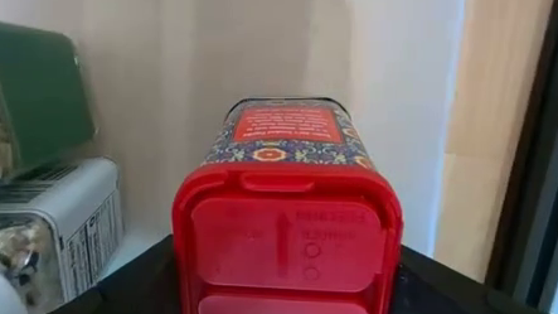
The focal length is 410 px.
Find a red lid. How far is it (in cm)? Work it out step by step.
Pixel: (287, 226)
Opposite edges: (182, 286), (391, 286)
Size in pixels = 391 − 182 = 209 px
Physical size ≈ 4.5 cm
Depth = focal length × physical size / size in pixels = 410 × 4.5 / 209 = 8.8 cm
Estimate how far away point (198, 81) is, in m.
0.174
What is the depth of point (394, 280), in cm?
8.7
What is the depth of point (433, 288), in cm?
7.4
